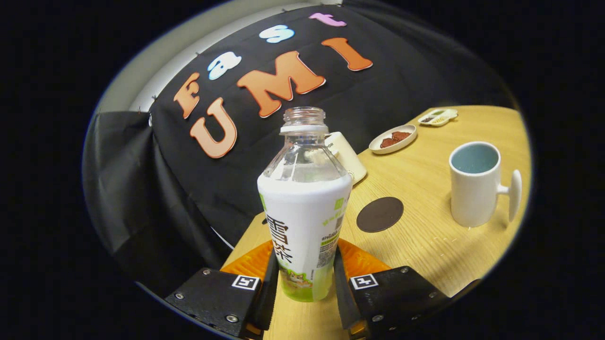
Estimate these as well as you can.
**Question:** Camera-to-spot at pixel (x=374, y=142) range?
**Answer:** 57 cm.

**Question:** Please tell me the depth of the coaster at (x=380, y=214) as seen from the camera.
**Answer:** 26 cm.

**Question:** Depth ordering question: the uncapped bottle at (x=305, y=222) in front of the spot at pixel (x=394, y=184) relative to the camera? (Y/N)
**Answer:** Y.

**Question:** Find the depth of the spot at pixel (x=410, y=83).
**Answer:** 52 cm.

**Question:** Depth estimate for the spot at pixel (x=404, y=153), please.
**Answer:** 40 cm.

**Question:** Work out how far the spot at pixel (x=204, y=238) is from the camera's viewpoint.
**Answer:** 70 cm.

